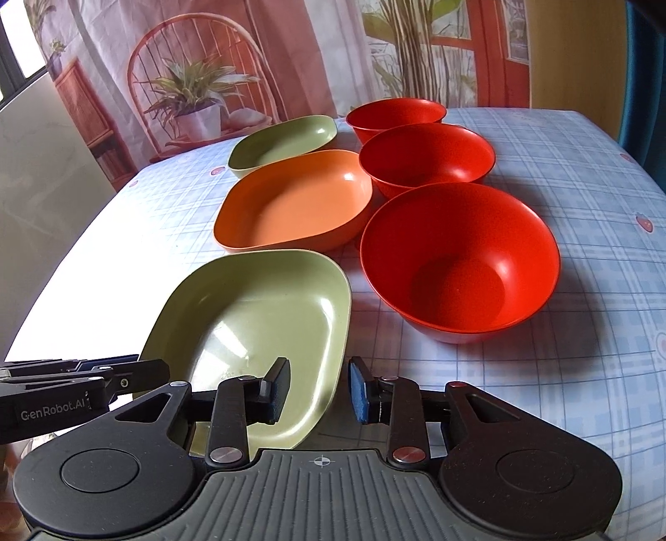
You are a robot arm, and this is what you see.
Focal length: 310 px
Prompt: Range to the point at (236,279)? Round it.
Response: 21 cm

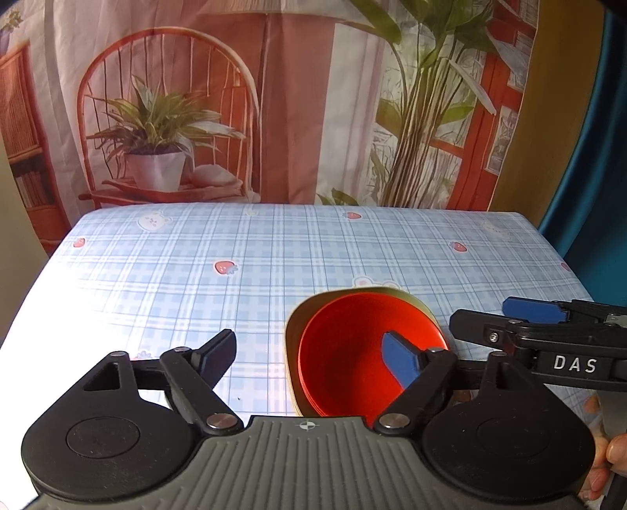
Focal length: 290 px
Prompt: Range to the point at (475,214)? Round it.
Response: 53 cm

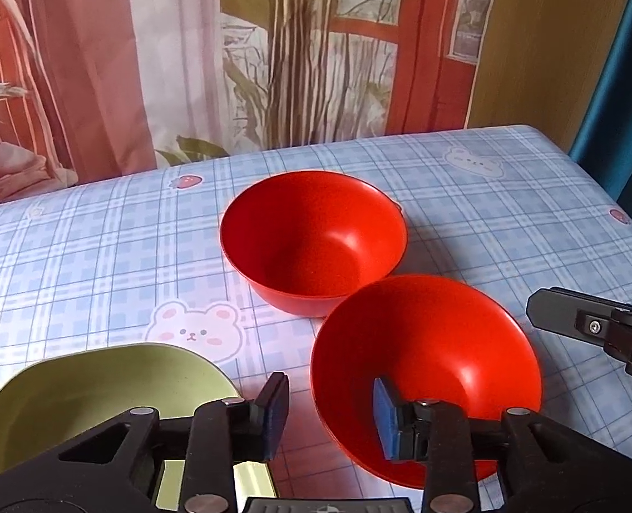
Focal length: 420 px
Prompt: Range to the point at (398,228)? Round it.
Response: 26 cm

